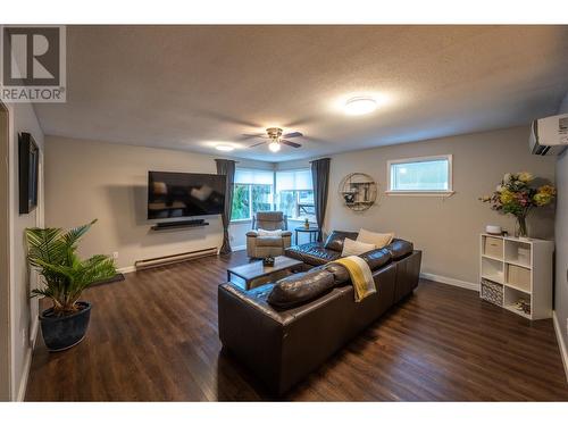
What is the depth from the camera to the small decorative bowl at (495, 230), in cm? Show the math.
Edges: (485, 229), (503, 230)
Actual size parallel to the image plane ≈ 23.9 cm
Size in pixels = √((503 − 485)² + (230 − 229)²) = 18 px
Focal length ≈ 230 px
Depth = focal length × actual size / size in pixels = 230 × 23.9 / 18 = 305.4 cm
